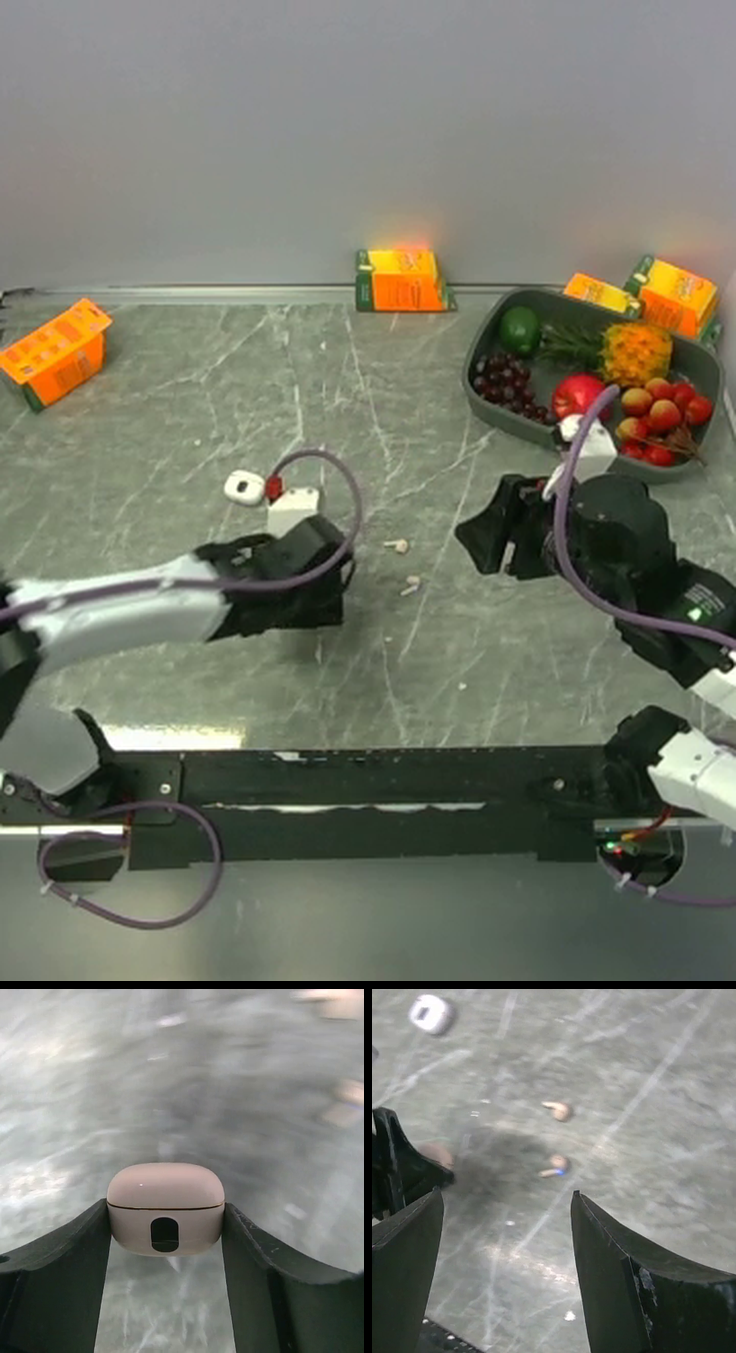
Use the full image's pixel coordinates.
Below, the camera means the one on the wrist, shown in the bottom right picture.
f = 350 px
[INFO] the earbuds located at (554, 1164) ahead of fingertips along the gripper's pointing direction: 5.6 inches
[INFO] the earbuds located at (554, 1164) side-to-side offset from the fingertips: right 1.6 inches
